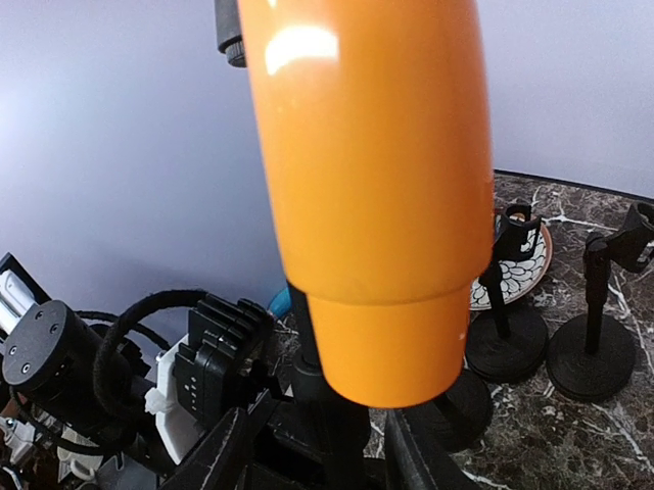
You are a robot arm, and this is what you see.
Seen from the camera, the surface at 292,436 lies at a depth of 15.1 cm.
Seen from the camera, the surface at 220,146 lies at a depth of 59.7 cm.
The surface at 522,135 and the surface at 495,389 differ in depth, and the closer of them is the surface at 495,389.
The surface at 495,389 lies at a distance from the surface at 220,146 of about 57.3 cm.
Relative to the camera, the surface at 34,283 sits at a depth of 35.1 cm.
